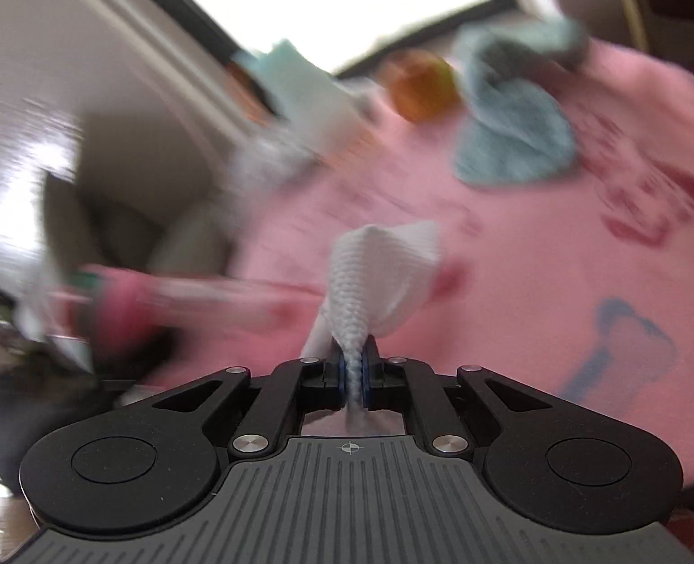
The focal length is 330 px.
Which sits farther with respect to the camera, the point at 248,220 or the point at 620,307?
the point at 248,220

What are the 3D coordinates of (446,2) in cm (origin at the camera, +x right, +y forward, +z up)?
(15.6, 38.0, 43.9)

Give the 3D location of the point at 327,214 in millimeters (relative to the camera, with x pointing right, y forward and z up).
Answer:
(-20, 345, 70)

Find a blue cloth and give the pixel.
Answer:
(515, 133)

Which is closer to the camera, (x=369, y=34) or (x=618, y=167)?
(x=618, y=167)

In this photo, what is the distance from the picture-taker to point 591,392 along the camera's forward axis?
0.421 feet

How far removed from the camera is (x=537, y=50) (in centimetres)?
20.9

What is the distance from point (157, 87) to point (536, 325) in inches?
22.67

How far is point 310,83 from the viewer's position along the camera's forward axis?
10.88 inches

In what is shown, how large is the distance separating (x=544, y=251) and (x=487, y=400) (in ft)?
0.490

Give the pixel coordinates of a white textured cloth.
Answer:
[379, 273]

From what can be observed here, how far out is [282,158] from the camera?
0.393 metres

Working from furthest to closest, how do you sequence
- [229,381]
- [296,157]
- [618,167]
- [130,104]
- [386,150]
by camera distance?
[130,104], [296,157], [386,150], [618,167], [229,381]

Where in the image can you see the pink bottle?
(134, 296)

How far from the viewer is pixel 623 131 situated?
17.4 centimetres

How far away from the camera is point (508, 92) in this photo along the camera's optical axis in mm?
207

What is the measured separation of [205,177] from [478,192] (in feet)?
1.665

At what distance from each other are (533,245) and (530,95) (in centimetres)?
11.7

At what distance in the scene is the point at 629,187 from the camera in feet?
0.517

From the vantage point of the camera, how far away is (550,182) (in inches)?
7.87
